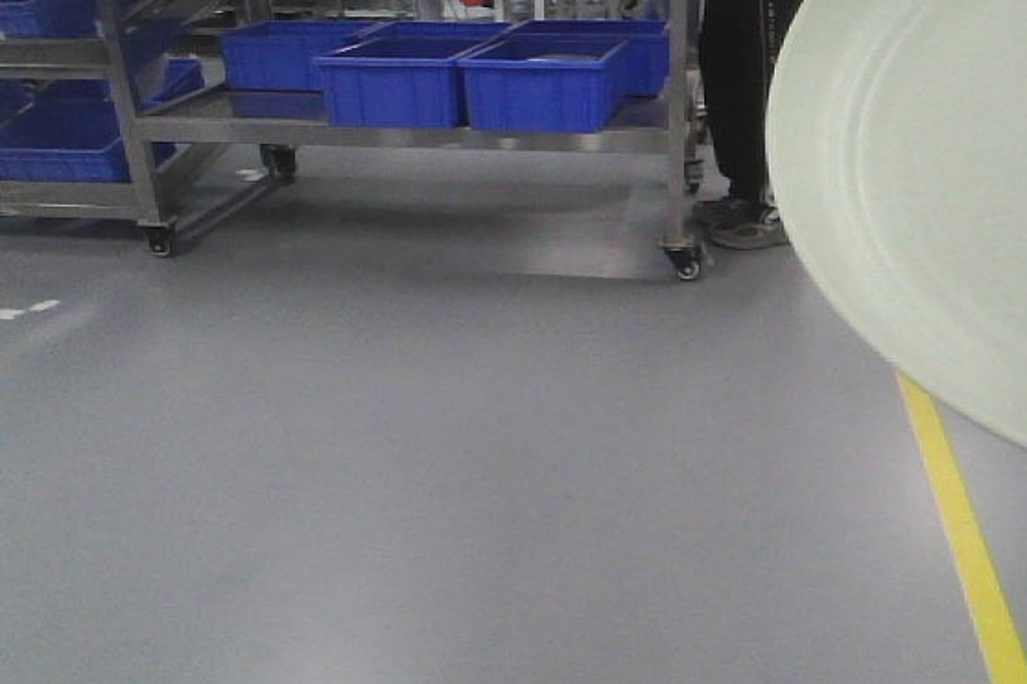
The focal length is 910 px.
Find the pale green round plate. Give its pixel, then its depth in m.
(974, 107), 0.270 m
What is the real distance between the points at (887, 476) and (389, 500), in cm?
87.0
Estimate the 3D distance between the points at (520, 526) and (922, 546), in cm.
63.3
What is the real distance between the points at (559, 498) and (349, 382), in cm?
61.5
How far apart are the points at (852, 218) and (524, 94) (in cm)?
198.7
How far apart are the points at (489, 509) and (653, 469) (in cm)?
30.1
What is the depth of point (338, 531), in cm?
147.9
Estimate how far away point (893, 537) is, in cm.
141.7
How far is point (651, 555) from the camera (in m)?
1.41
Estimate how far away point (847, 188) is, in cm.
26.9
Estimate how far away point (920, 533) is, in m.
1.42
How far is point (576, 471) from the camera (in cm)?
161.9
